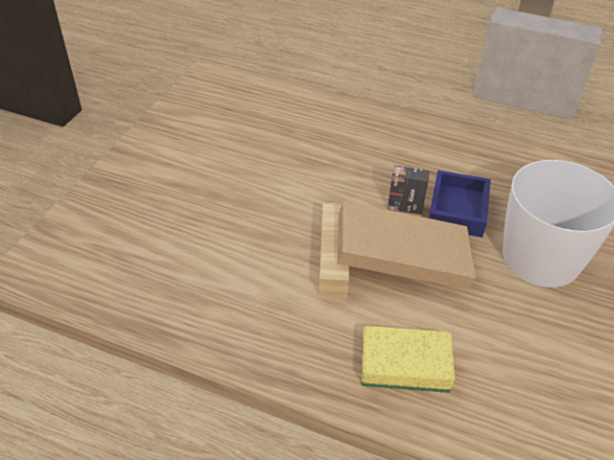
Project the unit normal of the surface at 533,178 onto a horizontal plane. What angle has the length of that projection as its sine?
approximately 85 degrees
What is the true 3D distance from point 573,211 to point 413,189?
approximately 7.8 in
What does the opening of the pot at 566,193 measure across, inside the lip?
approximately 4.6 in
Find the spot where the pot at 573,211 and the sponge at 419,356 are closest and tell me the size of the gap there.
approximately 5.5 in
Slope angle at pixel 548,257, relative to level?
approximately 83 degrees
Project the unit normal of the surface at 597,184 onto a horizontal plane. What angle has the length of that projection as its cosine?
approximately 3 degrees
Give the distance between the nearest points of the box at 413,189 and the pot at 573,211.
approximately 4.0 in
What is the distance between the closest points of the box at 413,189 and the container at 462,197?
approximately 0.4 in
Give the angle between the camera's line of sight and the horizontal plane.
approximately 45 degrees
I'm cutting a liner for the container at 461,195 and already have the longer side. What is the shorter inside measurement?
approximately 2.3 in
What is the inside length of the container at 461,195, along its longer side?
approximately 2.9 in
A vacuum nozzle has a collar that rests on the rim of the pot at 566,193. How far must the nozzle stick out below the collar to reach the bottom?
approximately 4.0 in
